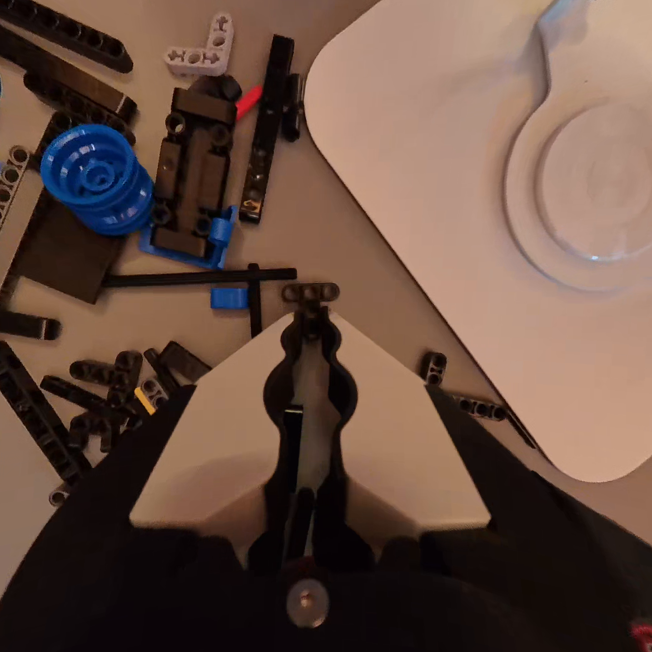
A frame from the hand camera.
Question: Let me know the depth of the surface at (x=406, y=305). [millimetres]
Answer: 162

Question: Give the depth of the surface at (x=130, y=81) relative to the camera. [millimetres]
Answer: 147

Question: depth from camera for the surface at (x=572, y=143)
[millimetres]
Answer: 156

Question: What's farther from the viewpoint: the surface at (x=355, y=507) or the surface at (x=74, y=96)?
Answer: surface at (x=74, y=96)

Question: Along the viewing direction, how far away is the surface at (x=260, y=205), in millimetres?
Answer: 148

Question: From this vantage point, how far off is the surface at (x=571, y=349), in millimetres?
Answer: 167

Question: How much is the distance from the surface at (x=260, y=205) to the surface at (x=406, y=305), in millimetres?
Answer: 74

